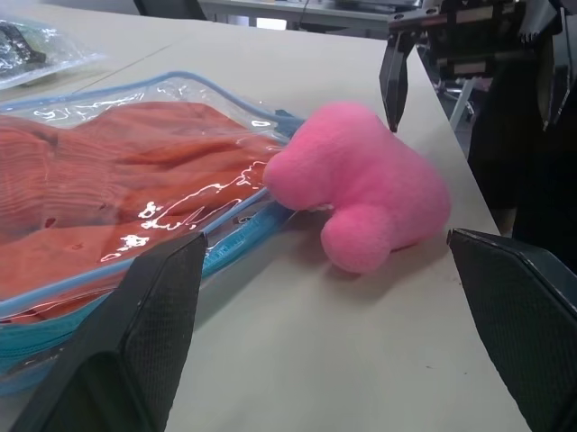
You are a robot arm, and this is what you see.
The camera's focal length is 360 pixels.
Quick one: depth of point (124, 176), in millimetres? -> approximately 198 millimetres
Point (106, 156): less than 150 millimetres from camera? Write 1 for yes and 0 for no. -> 0
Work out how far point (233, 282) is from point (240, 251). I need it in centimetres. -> approximately 1.7 centimetres
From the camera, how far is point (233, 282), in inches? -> approximately 6.9 inches
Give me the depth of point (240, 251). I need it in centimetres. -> approximately 17.0 centimetres
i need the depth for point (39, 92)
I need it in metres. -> approximately 0.358 metres
